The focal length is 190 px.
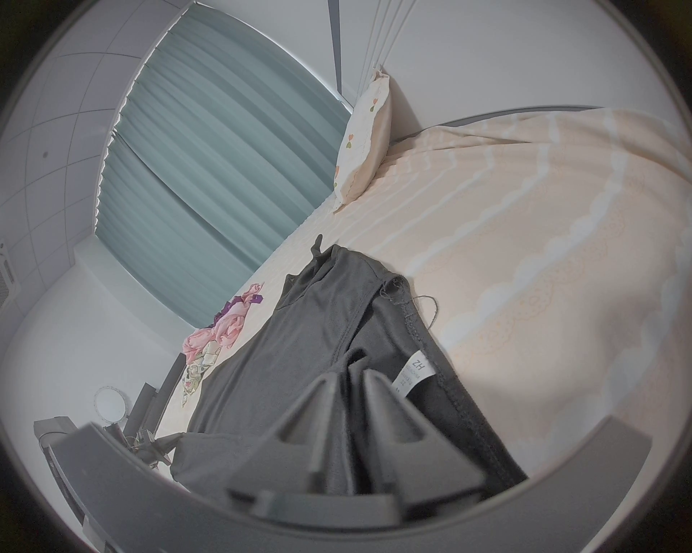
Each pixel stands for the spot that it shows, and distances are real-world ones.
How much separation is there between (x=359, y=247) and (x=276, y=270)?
19.43 inches

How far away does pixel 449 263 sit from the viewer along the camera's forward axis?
0.453 ft

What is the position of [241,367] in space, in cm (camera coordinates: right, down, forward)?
(-18.0, 15.8, 27.9)

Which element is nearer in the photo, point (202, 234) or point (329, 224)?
point (329, 224)

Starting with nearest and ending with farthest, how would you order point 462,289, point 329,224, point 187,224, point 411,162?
point 462,289, point 411,162, point 329,224, point 187,224

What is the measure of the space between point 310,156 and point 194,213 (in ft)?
4.029

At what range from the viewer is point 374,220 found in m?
0.311

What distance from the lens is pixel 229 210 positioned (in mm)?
1474

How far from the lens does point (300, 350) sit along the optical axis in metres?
0.196

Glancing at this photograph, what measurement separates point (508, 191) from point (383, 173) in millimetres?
429

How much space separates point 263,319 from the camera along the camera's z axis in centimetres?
39.3

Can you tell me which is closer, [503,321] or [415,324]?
[503,321]

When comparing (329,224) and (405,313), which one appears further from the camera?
(329,224)

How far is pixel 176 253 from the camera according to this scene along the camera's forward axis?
1.599 metres

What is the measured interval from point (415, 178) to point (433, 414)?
0.365 metres

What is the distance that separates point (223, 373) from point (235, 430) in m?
0.210

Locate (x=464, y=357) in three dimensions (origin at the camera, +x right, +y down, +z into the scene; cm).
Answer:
(6.5, 4.4, 8.6)

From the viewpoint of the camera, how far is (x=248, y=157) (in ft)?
4.107

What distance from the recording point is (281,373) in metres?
0.193

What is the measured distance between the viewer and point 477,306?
9.9 centimetres

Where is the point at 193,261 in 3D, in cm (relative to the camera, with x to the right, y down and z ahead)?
(-163.8, -15.9, 166.8)

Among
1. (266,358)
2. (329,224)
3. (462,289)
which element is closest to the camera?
(462,289)

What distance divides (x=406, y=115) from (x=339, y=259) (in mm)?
544
